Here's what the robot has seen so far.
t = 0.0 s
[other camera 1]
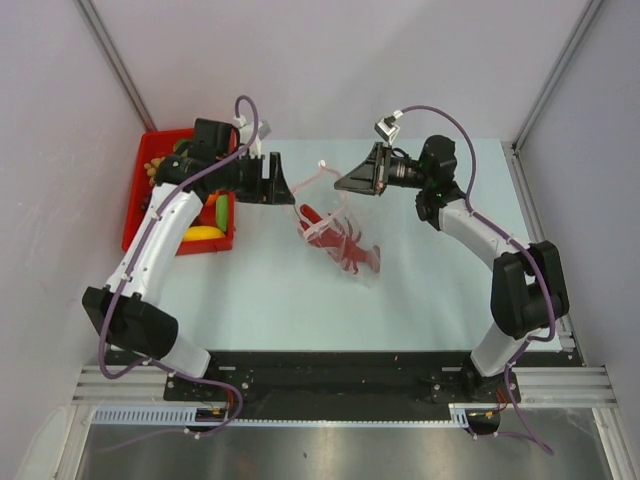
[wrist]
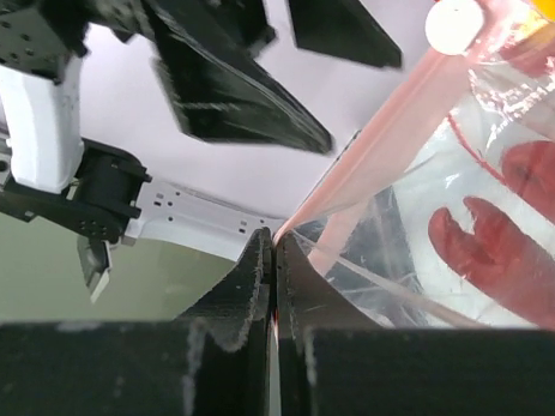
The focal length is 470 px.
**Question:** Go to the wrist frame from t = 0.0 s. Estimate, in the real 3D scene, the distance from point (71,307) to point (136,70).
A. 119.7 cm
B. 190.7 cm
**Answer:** A

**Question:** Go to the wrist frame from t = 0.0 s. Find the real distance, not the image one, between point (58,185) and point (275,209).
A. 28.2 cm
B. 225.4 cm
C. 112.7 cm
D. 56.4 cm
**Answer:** D

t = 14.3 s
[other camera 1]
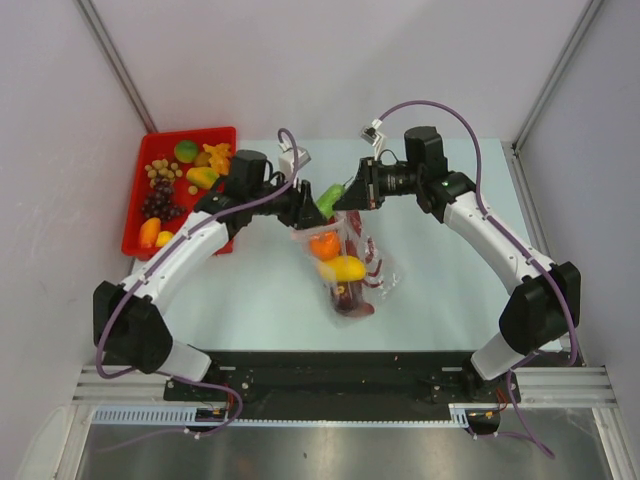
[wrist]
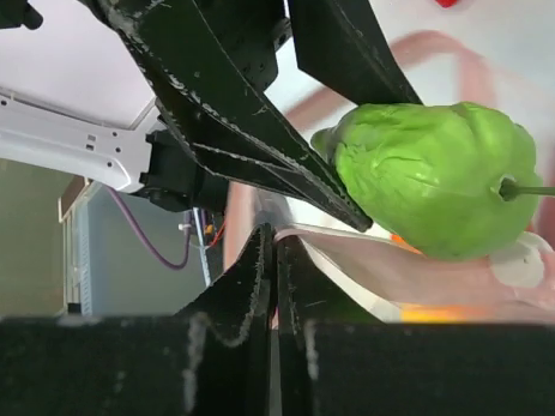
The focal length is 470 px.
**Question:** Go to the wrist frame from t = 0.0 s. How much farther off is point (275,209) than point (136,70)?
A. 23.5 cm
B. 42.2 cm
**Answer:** A

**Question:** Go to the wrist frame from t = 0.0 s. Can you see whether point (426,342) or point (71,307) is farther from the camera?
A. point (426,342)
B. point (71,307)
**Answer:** B

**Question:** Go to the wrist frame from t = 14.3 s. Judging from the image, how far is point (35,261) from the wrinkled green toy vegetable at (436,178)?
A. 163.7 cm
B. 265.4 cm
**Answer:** A

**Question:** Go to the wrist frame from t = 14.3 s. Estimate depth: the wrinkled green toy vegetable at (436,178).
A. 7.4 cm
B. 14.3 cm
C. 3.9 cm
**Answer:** B

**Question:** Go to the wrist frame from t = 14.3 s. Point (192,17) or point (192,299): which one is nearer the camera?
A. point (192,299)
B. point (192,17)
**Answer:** B

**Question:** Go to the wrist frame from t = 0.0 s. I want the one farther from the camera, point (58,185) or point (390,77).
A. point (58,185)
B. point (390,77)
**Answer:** B

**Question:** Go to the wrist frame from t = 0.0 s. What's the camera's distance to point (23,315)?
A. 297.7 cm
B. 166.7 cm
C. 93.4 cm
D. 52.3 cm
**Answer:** B

